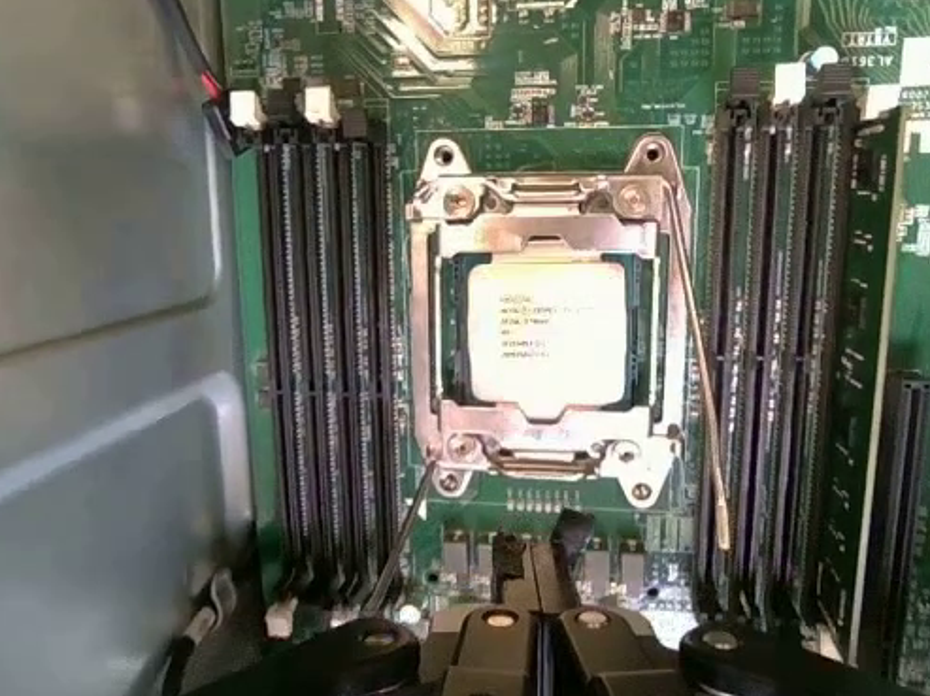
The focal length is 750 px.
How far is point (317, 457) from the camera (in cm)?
22.3
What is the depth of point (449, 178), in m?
0.201
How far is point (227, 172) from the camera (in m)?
0.210
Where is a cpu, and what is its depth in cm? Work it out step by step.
Position in the image: (544, 334)
Opposite edges: (468, 338), (627, 338)
Apparent span = 627 - 468 = 159 px
Actual span ≈ 4.3 cm
Distance = focal length × actual span / apparent span = 750 × 4.3 / 159 = 20.3 cm
